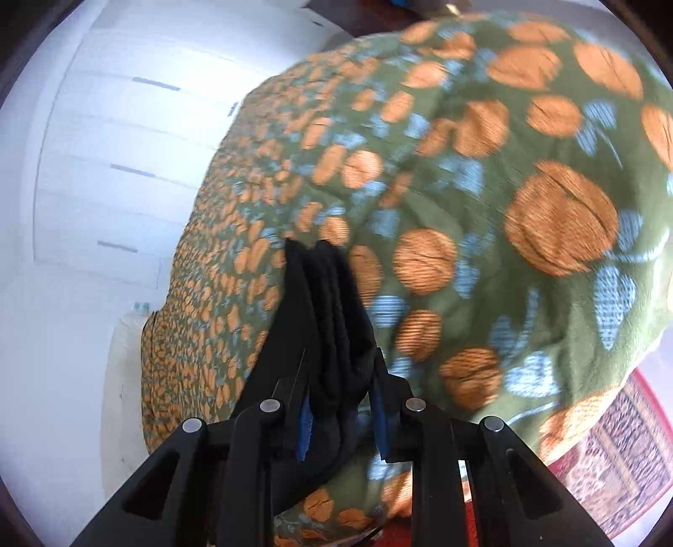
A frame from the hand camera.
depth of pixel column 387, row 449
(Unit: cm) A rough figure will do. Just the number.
6
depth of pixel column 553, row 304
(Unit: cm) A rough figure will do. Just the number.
8
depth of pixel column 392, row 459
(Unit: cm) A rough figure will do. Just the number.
6
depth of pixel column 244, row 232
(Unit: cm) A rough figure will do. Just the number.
44
